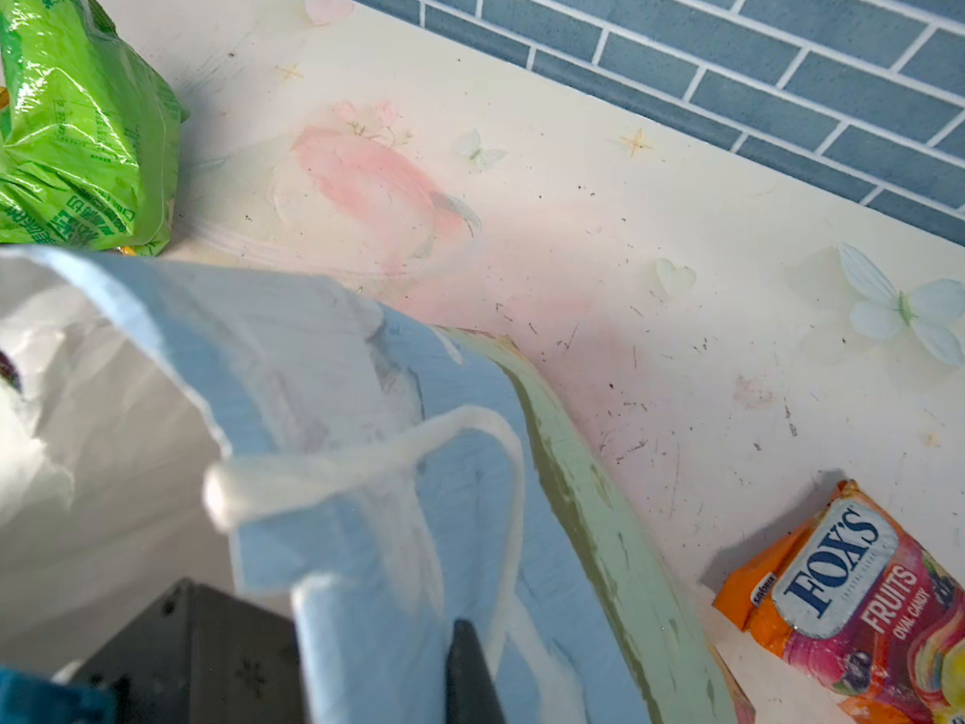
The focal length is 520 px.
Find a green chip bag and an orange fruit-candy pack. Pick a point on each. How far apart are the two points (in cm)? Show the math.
Green chip bag: at (78, 184), depth ≈ 32.8 cm
Orange fruit-candy pack: at (847, 601), depth ≈ 29.7 cm
Gap across the image ≈ 51.6 cm
Depth gap = 32.8 − 29.7 = 3.1 cm
Distance = √(gap across the image² + depth gap²) = √(51.6² + 3.1²) = 51.7 cm
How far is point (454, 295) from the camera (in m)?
0.41
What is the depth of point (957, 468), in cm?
37.8
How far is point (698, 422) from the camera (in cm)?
38.0
